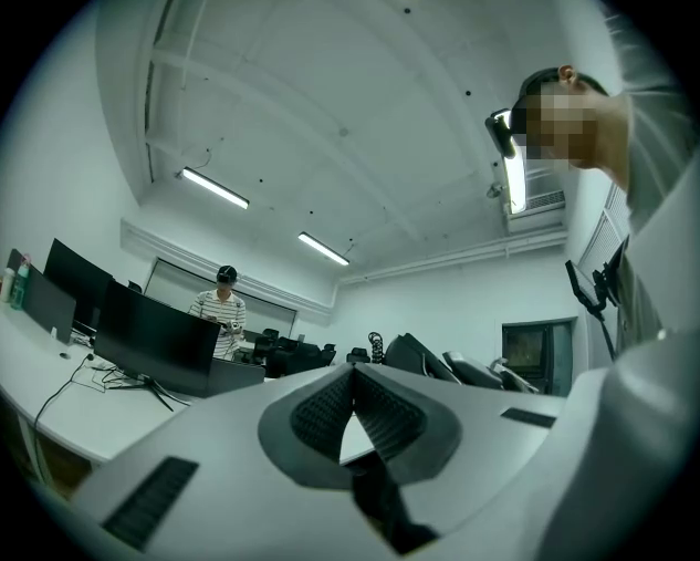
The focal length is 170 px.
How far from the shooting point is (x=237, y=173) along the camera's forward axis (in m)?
2.270

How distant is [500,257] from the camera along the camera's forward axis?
226.7 centimetres

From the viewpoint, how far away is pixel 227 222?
3118 mm

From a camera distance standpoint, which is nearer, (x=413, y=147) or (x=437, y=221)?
(x=413, y=147)

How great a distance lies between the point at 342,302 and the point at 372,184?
320.4cm

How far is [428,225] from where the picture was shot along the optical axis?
283.8 centimetres

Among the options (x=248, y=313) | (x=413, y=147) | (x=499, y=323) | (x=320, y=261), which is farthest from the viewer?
(x=320, y=261)

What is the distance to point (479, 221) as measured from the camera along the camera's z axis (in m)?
2.448

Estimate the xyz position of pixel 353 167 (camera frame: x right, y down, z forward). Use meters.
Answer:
(0.044, -1.512, 1.986)

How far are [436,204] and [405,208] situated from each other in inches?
20.47

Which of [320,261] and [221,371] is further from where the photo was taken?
[320,261]

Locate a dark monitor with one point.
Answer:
(156,334)

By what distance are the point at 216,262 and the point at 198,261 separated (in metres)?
0.448

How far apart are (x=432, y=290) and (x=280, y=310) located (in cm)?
361.3

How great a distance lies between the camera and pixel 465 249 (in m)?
2.509

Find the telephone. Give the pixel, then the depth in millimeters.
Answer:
[422, 356], 173 millimeters

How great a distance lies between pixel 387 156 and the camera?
1.869 meters

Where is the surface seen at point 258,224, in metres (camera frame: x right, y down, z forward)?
(-2.082, -1.282, 3.412)

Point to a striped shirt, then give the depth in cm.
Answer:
[223,307], 131.3 cm

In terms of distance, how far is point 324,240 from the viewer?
3.841 meters
